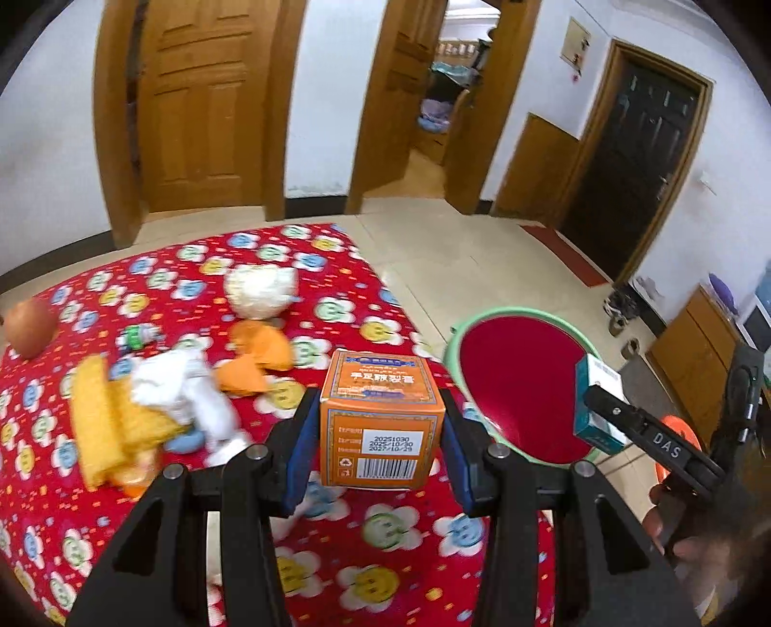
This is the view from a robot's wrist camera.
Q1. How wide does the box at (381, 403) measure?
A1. 41 millimeters.

